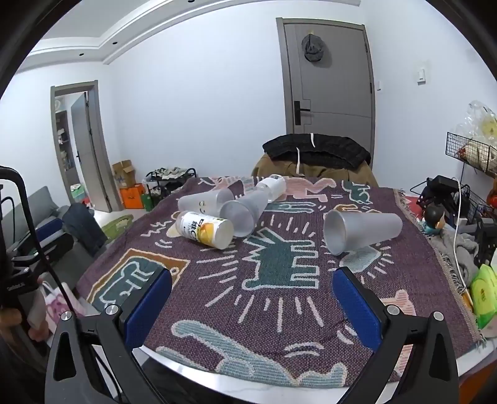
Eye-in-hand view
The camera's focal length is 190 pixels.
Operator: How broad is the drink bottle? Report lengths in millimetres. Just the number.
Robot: 58
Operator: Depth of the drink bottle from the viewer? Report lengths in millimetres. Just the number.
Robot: 371
